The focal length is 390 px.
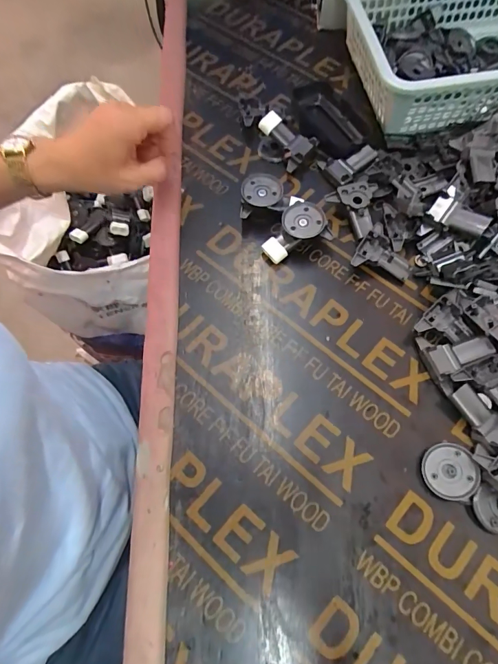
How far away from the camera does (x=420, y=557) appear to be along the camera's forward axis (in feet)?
0.961

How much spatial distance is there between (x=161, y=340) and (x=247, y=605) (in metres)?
0.229

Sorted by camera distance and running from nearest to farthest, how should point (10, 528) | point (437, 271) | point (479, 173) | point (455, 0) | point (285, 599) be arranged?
1. point (10, 528)
2. point (285, 599)
3. point (437, 271)
4. point (479, 173)
5. point (455, 0)

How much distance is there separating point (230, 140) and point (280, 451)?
36.7cm

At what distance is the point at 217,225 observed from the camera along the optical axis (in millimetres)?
429

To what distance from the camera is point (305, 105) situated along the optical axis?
49.3 centimetres

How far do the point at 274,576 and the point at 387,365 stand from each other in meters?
0.201

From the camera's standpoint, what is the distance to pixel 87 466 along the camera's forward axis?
0.338 meters

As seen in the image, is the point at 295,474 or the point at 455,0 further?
the point at 455,0

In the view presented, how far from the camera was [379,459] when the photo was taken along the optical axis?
325mm

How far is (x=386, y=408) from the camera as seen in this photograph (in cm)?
34.1

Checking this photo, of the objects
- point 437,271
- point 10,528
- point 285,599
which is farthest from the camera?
point 437,271

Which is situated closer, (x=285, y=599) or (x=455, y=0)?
(x=285, y=599)

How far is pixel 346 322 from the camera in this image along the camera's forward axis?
378 mm

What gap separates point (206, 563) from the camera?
0.981 feet

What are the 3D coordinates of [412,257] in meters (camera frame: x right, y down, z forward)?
(0.170, -0.077, 0.406)

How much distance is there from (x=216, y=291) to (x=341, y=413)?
0.557 feet

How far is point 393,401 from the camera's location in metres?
0.343

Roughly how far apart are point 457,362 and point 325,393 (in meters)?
0.119

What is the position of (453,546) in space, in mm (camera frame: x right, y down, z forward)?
(159, 166, 295)

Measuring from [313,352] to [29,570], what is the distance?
283 mm

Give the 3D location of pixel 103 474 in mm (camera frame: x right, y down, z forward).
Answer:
(-135, 133, 368)

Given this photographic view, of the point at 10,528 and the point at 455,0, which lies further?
the point at 455,0
